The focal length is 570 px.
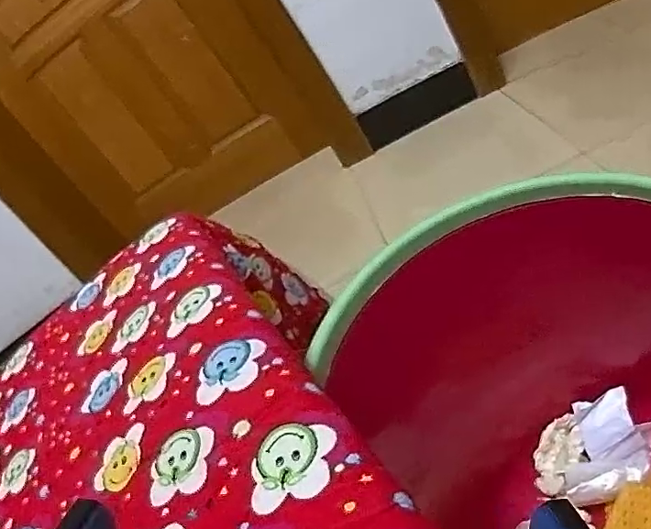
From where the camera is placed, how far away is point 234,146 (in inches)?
69.05

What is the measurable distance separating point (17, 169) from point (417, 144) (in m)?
1.168

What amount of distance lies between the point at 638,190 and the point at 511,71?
1.512 m

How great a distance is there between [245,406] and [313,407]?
0.034 metres

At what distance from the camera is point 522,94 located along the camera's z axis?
57.77 inches

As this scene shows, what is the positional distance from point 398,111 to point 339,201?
0.319 m

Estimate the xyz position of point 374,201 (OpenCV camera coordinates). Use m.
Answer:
(0.123, -0.161, 1.426)

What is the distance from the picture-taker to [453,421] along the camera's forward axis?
37.0 cm

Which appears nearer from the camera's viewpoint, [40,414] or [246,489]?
[246,489]

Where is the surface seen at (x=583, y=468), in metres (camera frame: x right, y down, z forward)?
(0.194, 0.146, 0.372)

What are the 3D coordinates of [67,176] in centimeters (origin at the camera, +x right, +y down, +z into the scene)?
(-84.2, -31.2, 172.0)

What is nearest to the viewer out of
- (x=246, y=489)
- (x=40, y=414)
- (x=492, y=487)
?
(x=246, y=489)

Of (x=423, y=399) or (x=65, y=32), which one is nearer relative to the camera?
(x=423, y=399)

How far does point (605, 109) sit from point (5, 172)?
162.8cm

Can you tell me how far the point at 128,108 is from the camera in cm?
163.9

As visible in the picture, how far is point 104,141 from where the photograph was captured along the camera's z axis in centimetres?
168.2

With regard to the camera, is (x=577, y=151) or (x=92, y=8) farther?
(x=92, y=8)

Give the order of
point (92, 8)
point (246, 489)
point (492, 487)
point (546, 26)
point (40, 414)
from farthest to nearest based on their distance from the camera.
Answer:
1. point (546, 26)
2. point (92, 8)
3. point (492, 487)
4. point (40, 414)
5. point (246, 489)

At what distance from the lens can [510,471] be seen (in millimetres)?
405

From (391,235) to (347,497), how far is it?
1125 millimetres

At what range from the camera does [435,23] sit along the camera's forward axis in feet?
4.727

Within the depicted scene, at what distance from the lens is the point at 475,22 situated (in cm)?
145.6

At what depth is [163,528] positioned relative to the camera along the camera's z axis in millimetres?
208
